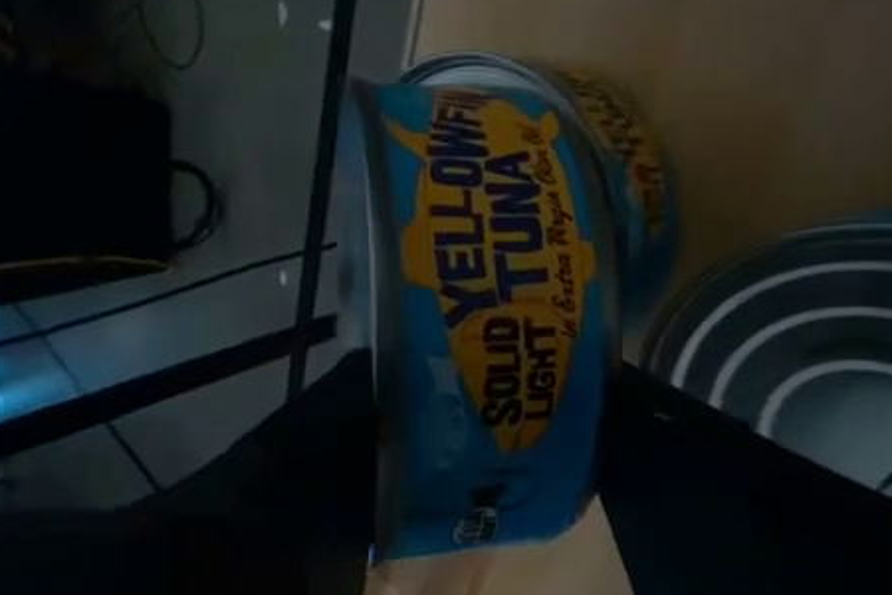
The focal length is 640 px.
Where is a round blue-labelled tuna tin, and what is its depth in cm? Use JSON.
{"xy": [478, 288], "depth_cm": 8.5}
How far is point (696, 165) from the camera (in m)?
0.146
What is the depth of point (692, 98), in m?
0.143
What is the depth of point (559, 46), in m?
0.164
